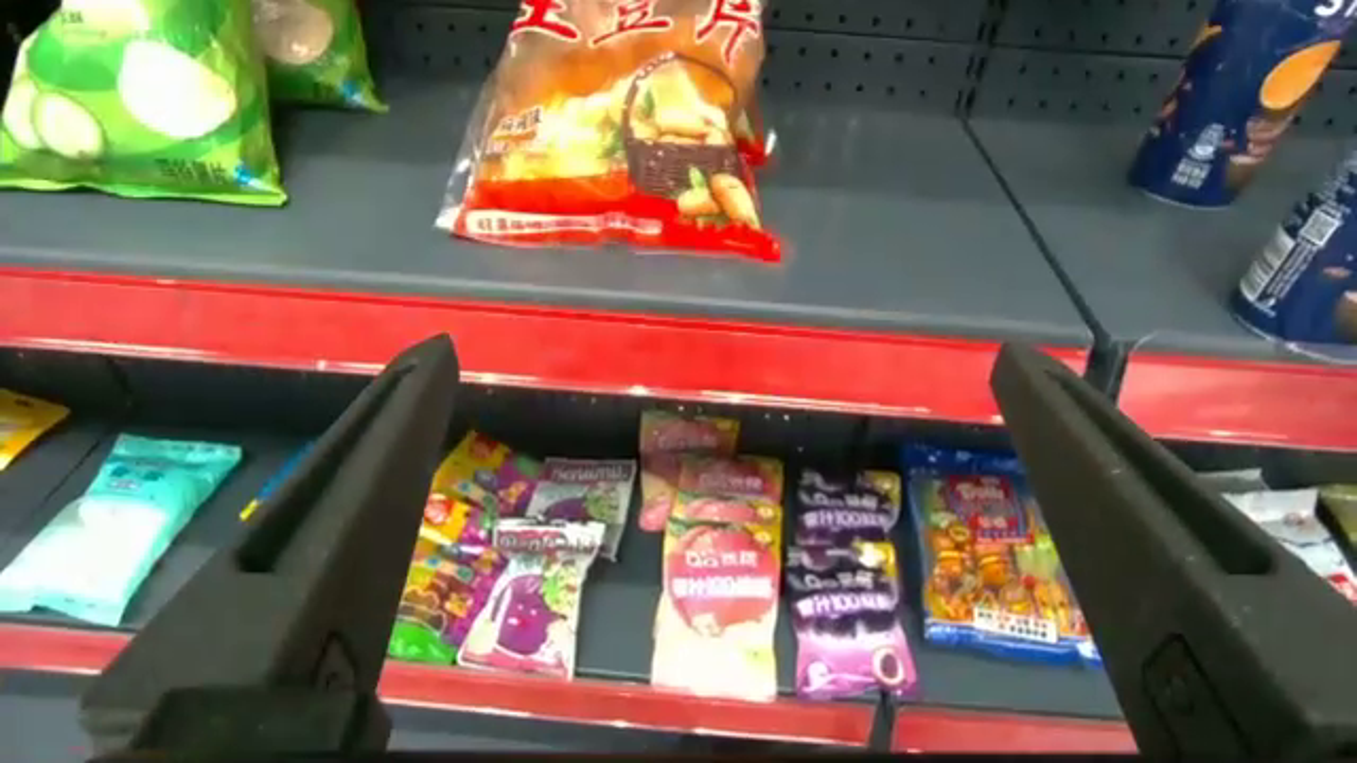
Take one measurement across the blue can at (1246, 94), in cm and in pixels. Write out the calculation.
Real size ≈ 6.7 cm
Endpoints: (1188, 59), (1290, 120)
Size in the image = √((1290 − 1188)² + (120 − 59)²) = 119 px
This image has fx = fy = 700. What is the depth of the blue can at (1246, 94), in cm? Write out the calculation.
Depth = focal length × real size ÷ size in the image = 700 × 6.7 ÷ 119 = 39.4 cm
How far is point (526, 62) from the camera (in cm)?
38.1
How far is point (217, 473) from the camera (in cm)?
78.3
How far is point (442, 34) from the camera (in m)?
0.550
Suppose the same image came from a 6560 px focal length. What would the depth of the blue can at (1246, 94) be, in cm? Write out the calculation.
Depth = focal length × real size ÷ size in the image = 6560 × 6.7 ÷ 119 = 369.3 cm
